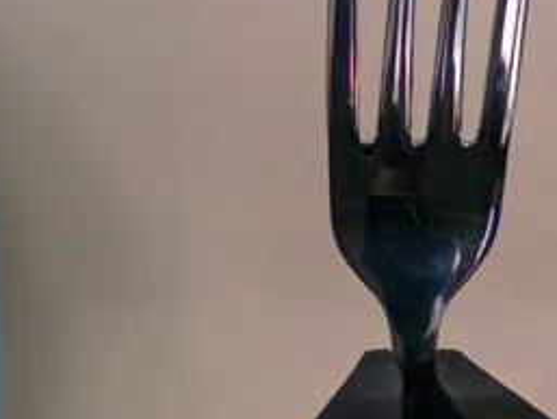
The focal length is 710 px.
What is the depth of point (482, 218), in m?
0.098
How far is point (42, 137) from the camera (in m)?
0.153
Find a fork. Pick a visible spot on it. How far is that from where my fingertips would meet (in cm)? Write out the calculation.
Where the fingertips would meet: at (428, 389), depth: about 10.9 cm
Fork: at (415, 187), depth: about 9.7 cm
Ahead = object depth - fingertip depth = 9.7 - 10.9 = -1.2 cm
Right of the fingertips: about -0.3 cm
Down from the fingertips: about -3.0 cm
Straight-line distance = sqrt(ahead^2 + right^2 + down^2) = sqrt((-1.2)^2 + (-0.3)^2 + (-3.0)^2) = 3.2 cm
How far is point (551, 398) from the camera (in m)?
0.163
